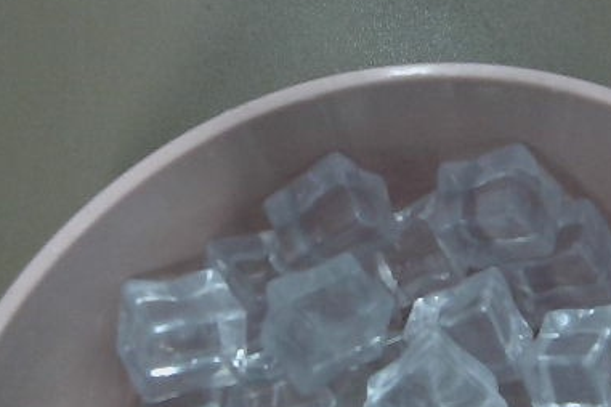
true width of the ice at column 318, row 321 = 3.2cm
